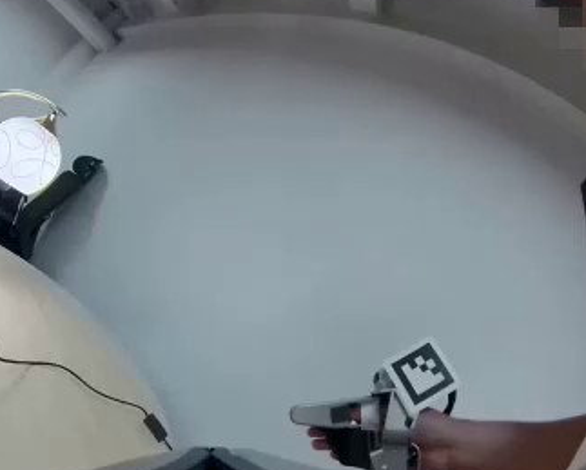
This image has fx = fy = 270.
The extra depth of pixel (401, 271) over the lit globe at (20, 155) is 63.0 cm.
Between pixel (278, 345) and pixel (260, 162), the greater distance from the camera belongs to pixel (260, 162).
The 3D distance between the lit globe at (20, 155) and pixel (151, 400) comes to 56.3 cm.
As the crow flies, pixel (218, 311) to pixel (401, 271) is 62.6 cm.
From the viewpoint of this photo, pixel (245, 401) is 76.3 cm away.
In the real scene, pixel (245, 401) and pixel (278, 345) are separated by 21.5 cm, point to point.
As the crow flies, pixel (260, 162) to pixel (40, 111) is 280.8 cm.
